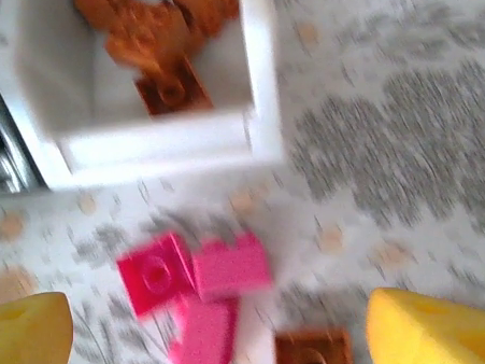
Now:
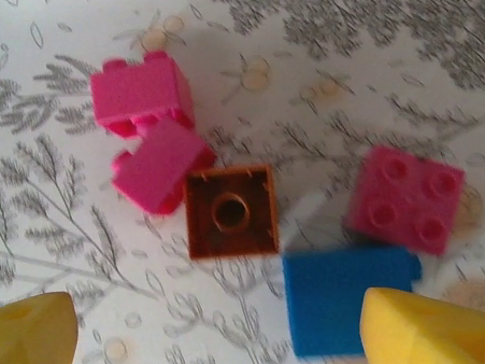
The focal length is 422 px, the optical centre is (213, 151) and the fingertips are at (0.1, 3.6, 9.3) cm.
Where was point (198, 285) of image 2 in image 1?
out of view
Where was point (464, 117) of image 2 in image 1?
out of view
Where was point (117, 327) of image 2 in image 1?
out of view
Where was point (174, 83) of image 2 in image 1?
[264, 259]
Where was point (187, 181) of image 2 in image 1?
[277, 343]
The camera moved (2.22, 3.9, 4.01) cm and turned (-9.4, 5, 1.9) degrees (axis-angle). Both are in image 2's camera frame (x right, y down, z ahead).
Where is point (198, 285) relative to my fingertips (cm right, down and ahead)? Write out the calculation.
Same point in image 1: out of view, so can't triangulate
Depth by eye ≈ 16.7 cm
Right of the camera = (x − centre x) × depth / focal length = (198 − 213) × 16.7 / 422 = -0.6 cm
Down from the camera = (y − centre y) × depth / focal length = (285 − 151) × 16.7 / 422 = 5.3 cm
Offset = (right, down, depth) − fingertips = (-0.6, 5.3, 16.7) − (0.1, 3.6, 9.3) = (-0.7, 1.7, 7.4) cm
Is that point where the fingertips would close? no
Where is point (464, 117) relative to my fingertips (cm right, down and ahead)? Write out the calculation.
Same point in image 1: out of view, so can't triangulate
Depth by eye ≈ 16.4 cm
Right of the camera = (x − centre x) × depth / focal length = (464 − 213) × 16.4 / 422 = 9.8 cm
Down from the camera = (y − centre y) × depth / focal length = (117 − 151) × 16.4 / 422 = -1.3 cm
Offset = (right, down, depth) − fingertips = (9.8, -1.3, 16.4) − (0.1, 3.6, 9.3) = (9.7, -4.9, 7.1) cm
Is that point where the fingertips would close? no
